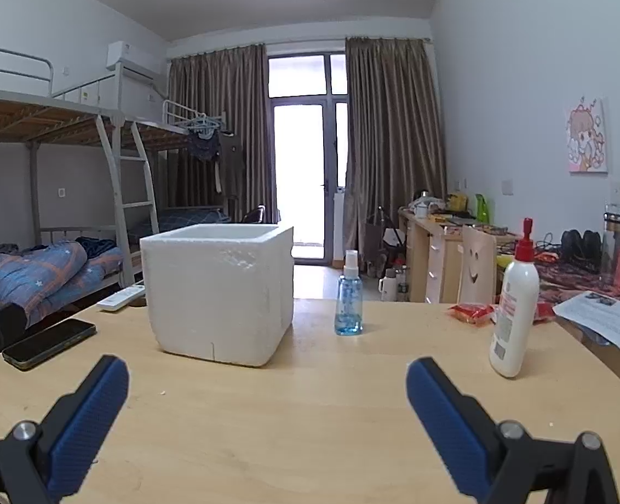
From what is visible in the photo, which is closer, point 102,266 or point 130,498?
point 130,498

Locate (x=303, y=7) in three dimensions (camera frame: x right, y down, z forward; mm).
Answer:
(21, -2817, 3130)

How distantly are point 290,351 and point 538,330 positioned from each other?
44.0 centimetres

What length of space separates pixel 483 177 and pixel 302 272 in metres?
2.141

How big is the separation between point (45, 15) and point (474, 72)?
366.6 cm

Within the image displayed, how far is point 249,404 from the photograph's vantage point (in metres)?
0.324

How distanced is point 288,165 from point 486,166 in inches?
92.02

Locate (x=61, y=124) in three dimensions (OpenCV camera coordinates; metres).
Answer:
(-1.573, -0.858, 1.615)

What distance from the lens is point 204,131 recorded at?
2.876 metres

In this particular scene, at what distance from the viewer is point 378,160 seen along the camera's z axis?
3554mm

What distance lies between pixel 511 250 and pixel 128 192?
352.9cm

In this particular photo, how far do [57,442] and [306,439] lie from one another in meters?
0.262

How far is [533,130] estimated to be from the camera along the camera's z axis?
1479mm

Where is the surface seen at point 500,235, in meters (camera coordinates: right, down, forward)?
(1.087, -0.097, 1.689)

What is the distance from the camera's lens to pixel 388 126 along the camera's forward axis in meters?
3.497

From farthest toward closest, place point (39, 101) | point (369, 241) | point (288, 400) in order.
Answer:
point (369, 241) > point (39, 101) > point (288, 400)

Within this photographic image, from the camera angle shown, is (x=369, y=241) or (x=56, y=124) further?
(x=369, y=241)

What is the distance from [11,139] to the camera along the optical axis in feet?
5.316

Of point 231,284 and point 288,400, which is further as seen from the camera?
point 231,284

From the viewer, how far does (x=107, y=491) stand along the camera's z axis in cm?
17.6

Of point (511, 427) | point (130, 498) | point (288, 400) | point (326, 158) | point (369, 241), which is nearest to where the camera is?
point (511, 427)

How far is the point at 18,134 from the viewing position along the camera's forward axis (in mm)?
1561

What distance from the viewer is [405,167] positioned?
11.636 feet
